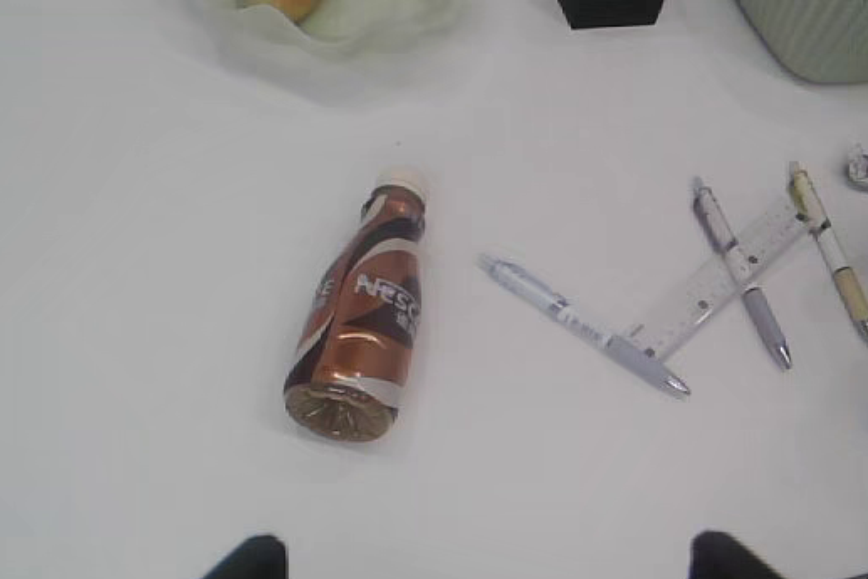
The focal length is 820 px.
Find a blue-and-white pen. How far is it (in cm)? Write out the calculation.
Location: (514, 277)
Edges: (480, 255), (687, 393)
Apparent size = sqrt((687 - 480)^2 + (393 - 255)^2) = 249 px
True size: about 14.9 cm
Depth = focal length * true size / apparent size = 820 * 14.9 / 249 = 49.1 cm
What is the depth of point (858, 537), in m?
0.462
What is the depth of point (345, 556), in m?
0.411
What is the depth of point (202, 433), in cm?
42.9
